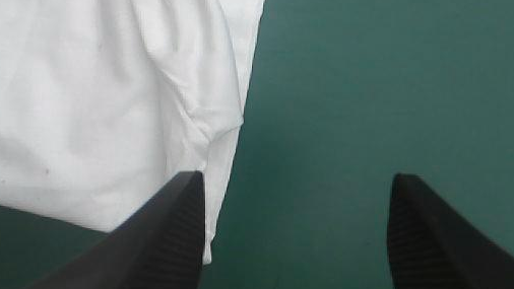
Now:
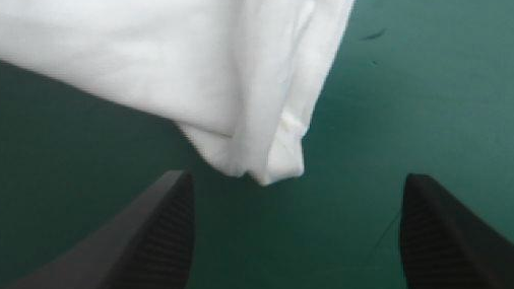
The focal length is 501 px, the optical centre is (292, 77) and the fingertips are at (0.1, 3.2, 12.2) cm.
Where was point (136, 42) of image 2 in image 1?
[108, 193]
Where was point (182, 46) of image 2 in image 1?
[134, 193]
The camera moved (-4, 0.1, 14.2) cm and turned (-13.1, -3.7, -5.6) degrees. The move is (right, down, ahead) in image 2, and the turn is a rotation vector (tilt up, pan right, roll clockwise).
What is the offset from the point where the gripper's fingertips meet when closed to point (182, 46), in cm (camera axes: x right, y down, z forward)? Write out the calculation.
Match in image 1: (134, 193)
Lens distortion: small
Without the rotation = (134, 193) rotated by (13.1, 3.7, 5.6) degrees = (167, 62)
Parallax in y = 62 - 46 = 16 px
Pixels from centre = 62 - 77 = -15 px
Depth = (focal length × move down - pixels from centre × move ahead) / parallax = (501 × 0.1 - (-15) × 14.2) / 16 = (50.1 - (-213)) / 16 = 263.1 / 16 = 16.4 cm
Right of the camera = (x - centre x) × depth / focal length = (182 - 292) × 16.4 / 501 = -3.6 cm
Down from the camera = (y - centre y) × depth / focal length = (46 - 77) × 16.4 / 501 = -1.0 cm
Offset = (right, down, depth) - fingertips = (-3.6, -1.0, 16.4) - (0.1, 3.2, 12.2) = (-3.7, -4.2, 4.2) cm
Would the fingertips close on that exact spot? no
